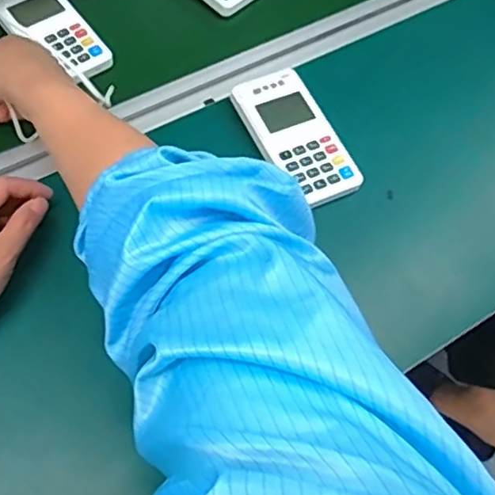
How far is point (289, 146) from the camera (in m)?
0.567
